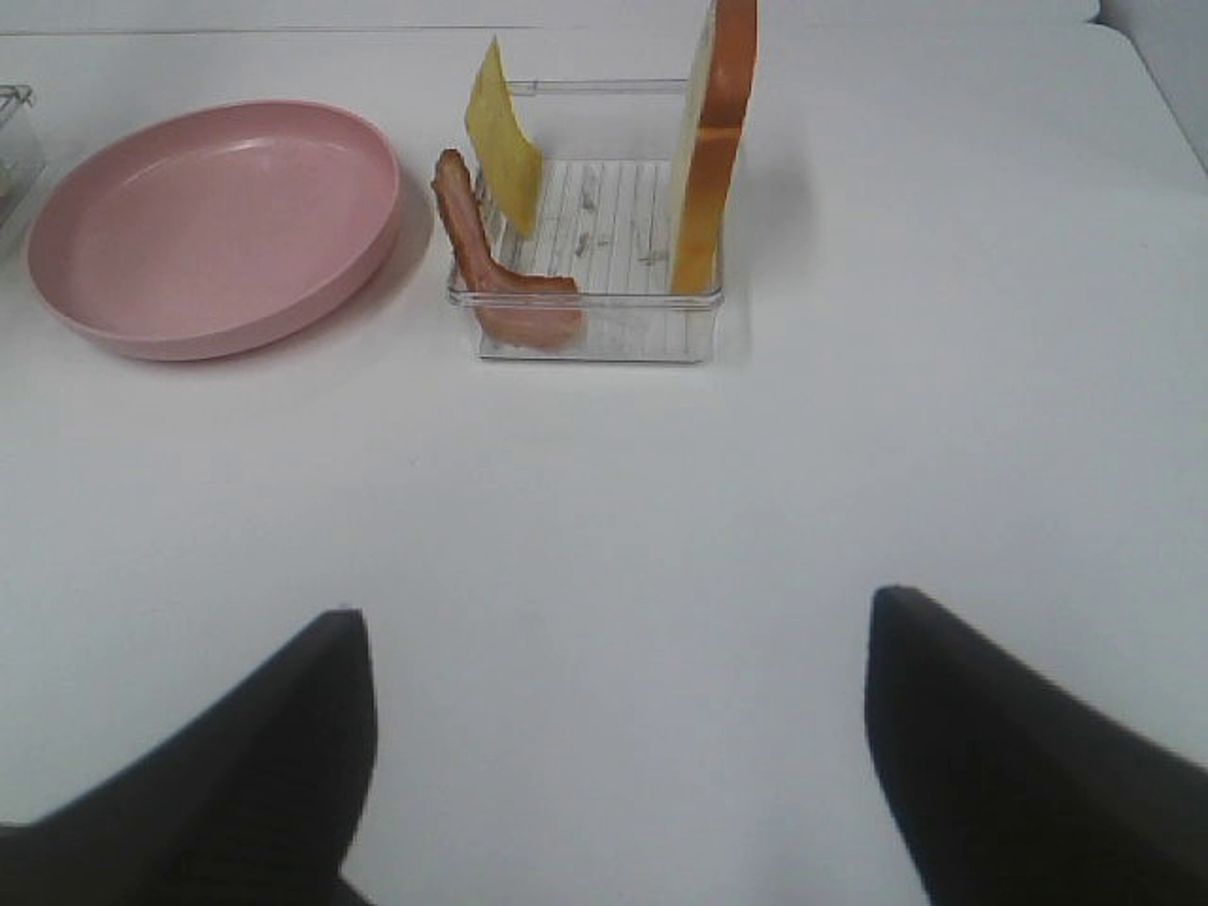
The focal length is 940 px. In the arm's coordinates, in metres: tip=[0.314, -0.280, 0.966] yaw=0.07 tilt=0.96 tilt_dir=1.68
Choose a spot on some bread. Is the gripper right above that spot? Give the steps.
Bread: at (723, 67)
Going straight down, the gripper lands: below the picture
Gap right in the picture ≈ 0.044 m
Gap up in the picture ≈ 0.323 m
Picture right, in the arm's axes = (cos(yaw), sin(yaw)) = (cos(0.07), sin(0.07)) = (0.998, 0.070)
Picture up, in the arm's axes = (-sin(yaw), cos(yaw)) = (-0.070, 0.998)
Move = gap right · picture right + gap up · picture up = 0.044 · (0.998, 0.070) + 0.323 · (-0.070, 0.998) = (0.021, 0.325) m
Goal = tip + move = (0.314, -0.280) + (0.021, 0.325) = (0.335, 0.045) m
Distance to move = √(0.021² + 0.325²) = 0.326 m
Lined up (within 0.02 m)? 0.326 ≥ 0.02, so no
